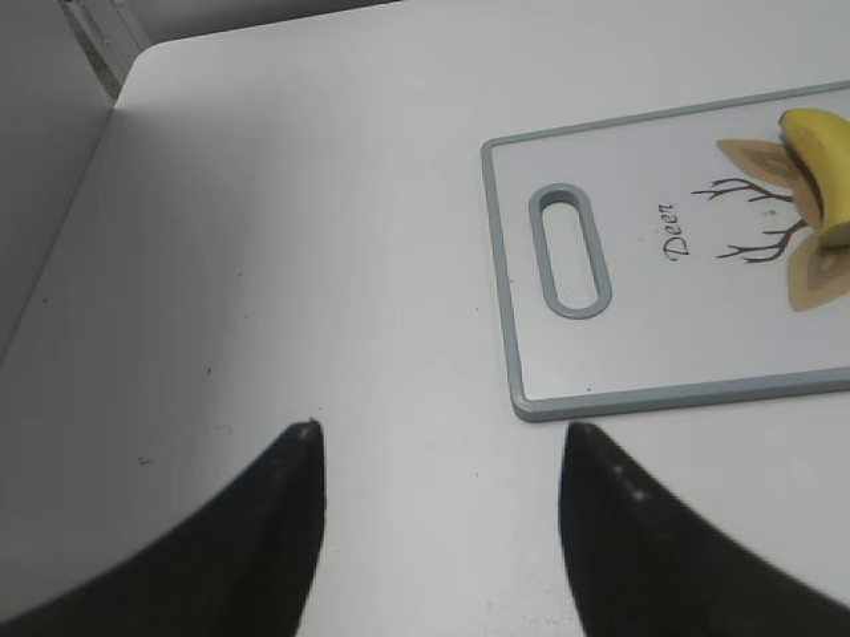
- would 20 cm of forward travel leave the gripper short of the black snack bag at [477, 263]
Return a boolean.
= Not in the image
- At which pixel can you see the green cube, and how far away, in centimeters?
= Not in this picture
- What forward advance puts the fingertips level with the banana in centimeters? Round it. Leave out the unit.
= 29
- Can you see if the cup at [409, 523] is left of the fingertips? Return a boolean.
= Not visible
